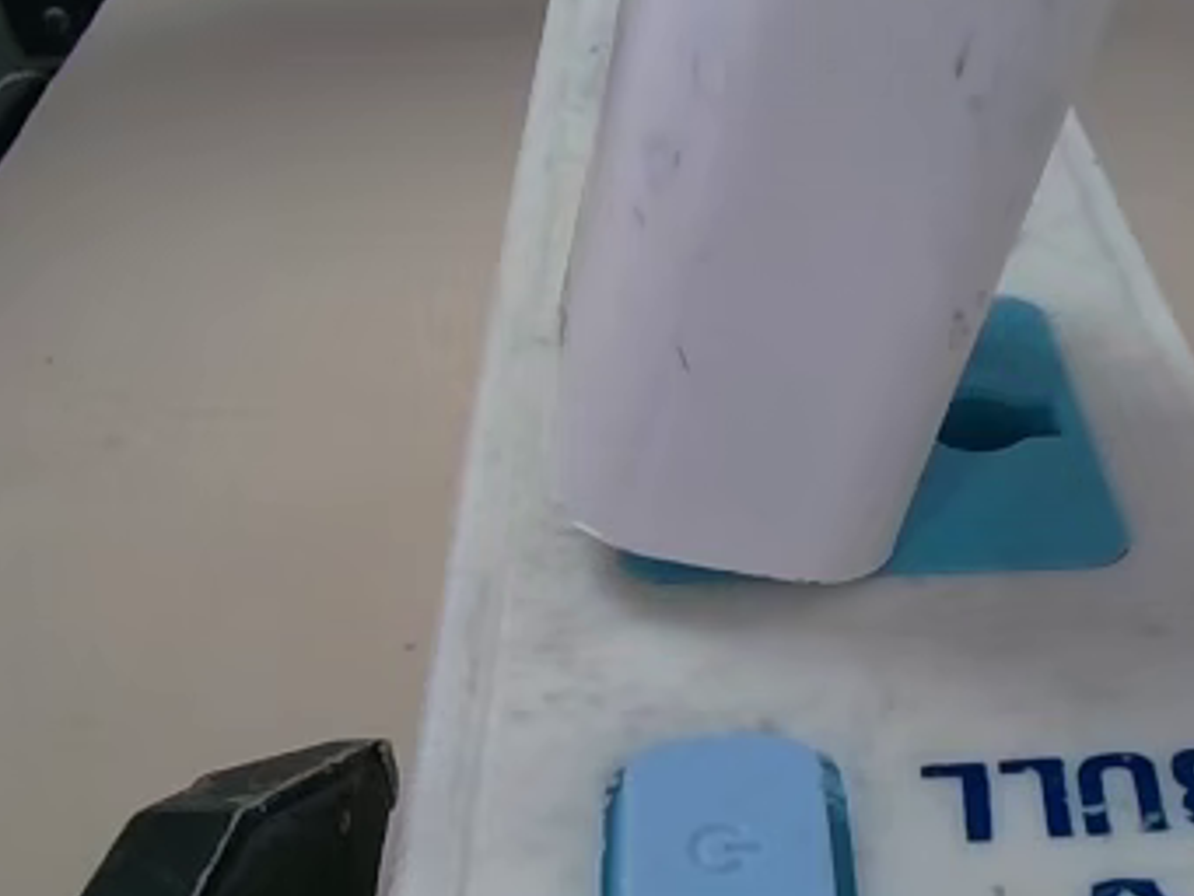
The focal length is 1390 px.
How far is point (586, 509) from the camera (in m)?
0.079
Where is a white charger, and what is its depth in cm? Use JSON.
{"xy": [852, 169], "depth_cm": 6.8}
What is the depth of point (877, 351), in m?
0.074
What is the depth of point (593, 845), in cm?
7.2
